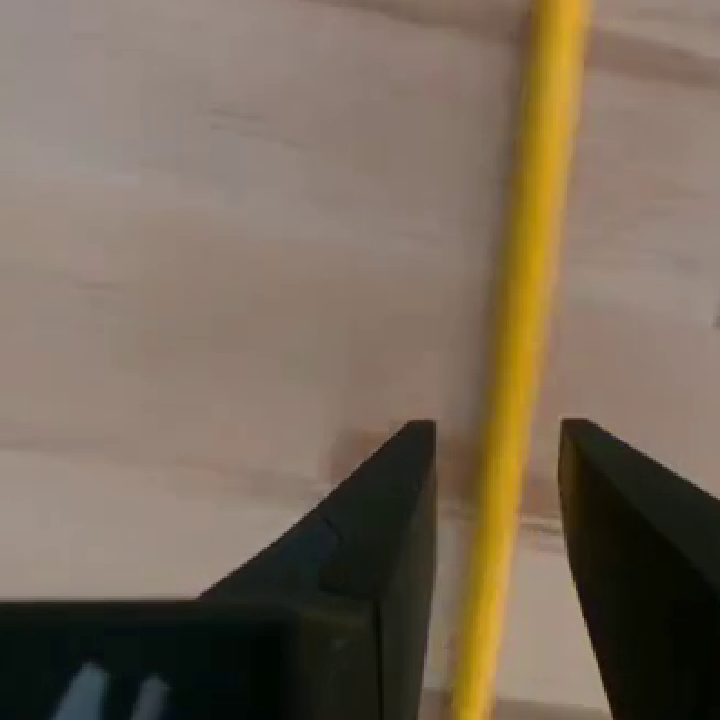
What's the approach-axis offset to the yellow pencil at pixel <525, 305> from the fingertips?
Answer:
The yellow pencil at pixel <525, 305> is 2 centimeters ahead.
